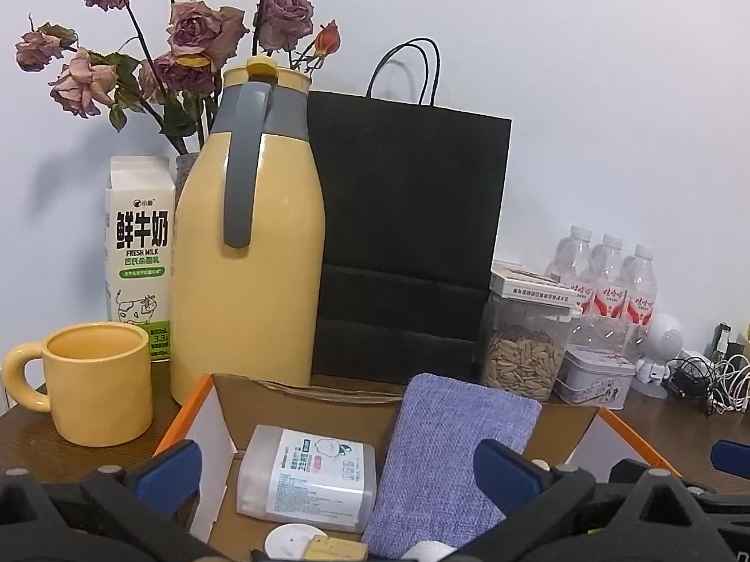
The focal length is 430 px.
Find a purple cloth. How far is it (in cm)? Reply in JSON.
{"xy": [428, 496], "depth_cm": 23.0}
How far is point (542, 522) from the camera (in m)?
0.07
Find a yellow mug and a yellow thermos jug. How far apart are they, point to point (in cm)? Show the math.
Yellow mug: pixel (97, 400), depth ≈ 28.7 cm
Yellow thermos jug: pixel (250, 217), depth ≈ 29.6 cm
Difference in the image plane ≈ 18.0 cm
Depth difference = 29.6 − 28.7 = 0.9 cm
Distance = √(difference in the image plane² + depth difference²) = √(18.0² + 0.9²) = 18.0 cm
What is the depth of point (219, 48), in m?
0.33
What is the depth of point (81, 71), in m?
0.30
